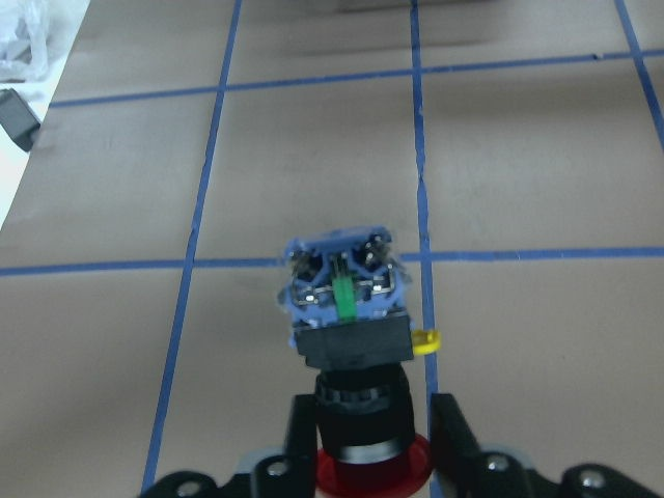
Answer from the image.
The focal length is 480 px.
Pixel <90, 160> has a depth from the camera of 57.6 cm.
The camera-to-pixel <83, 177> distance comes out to 56.6 cm.
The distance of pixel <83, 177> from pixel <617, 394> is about 59.0 cm.
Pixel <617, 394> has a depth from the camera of 38.2 cm.
